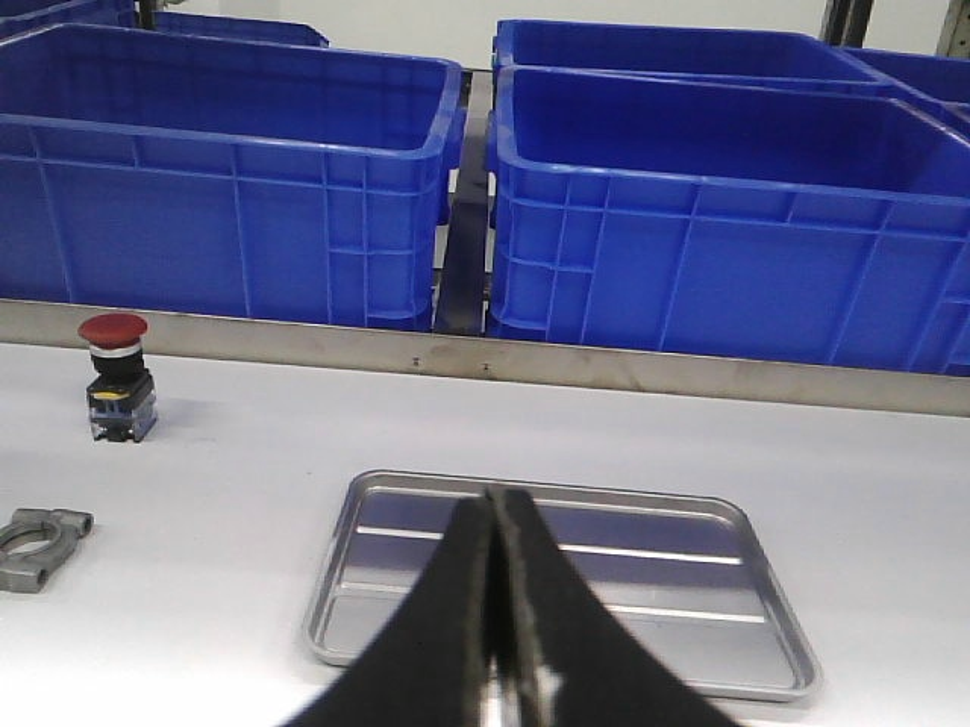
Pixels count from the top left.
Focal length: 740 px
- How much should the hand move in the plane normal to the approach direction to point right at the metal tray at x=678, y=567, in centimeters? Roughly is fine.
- 10 cm to the right, 19 cm down
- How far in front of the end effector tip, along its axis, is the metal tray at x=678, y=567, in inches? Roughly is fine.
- 10 in
